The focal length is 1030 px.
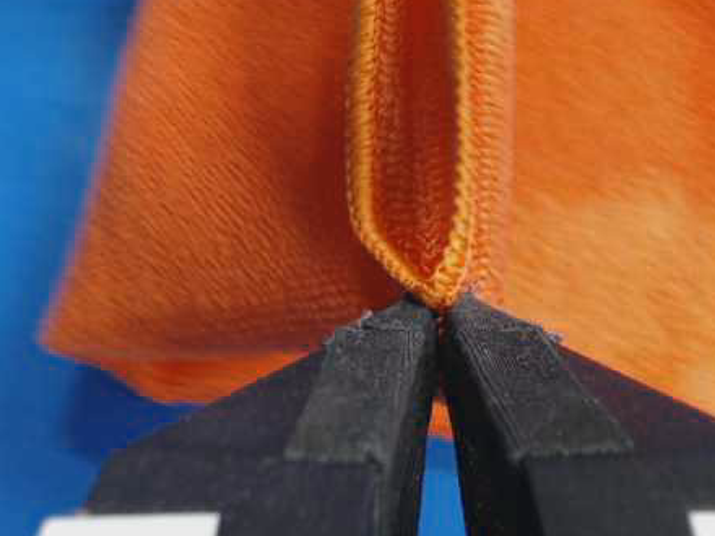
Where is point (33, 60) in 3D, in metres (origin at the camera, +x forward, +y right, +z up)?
(0.250, -0.077, 0.049)

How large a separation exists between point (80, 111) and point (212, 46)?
0.165ft

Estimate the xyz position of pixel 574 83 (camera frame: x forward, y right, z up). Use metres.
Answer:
(0.246, 0.052, 0.044)

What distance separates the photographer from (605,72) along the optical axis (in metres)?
0.248

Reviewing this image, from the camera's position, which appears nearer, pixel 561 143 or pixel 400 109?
pixel 400 109

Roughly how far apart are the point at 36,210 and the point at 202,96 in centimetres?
5.8

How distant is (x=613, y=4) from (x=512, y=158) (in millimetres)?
51

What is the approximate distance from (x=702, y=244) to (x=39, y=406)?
15.2 centimetres

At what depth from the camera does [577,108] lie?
0.800ft

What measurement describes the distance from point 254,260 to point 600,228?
8.6 centimetres

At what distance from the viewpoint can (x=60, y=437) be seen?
22.3 cm

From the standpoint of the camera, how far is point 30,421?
22.4cm

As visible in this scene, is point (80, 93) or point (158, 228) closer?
point (158, 228)

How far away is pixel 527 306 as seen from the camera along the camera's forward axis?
22.5 centimetres

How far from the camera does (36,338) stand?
9.03 inches

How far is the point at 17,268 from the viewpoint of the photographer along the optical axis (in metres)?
0.234

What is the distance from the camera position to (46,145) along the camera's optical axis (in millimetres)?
244

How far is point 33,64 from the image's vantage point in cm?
25.0

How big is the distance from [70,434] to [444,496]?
0.267 ft

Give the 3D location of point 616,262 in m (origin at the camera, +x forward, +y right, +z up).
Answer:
(0.231, 0.058, 0.001)

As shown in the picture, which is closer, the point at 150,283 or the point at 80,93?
the point at 150,283
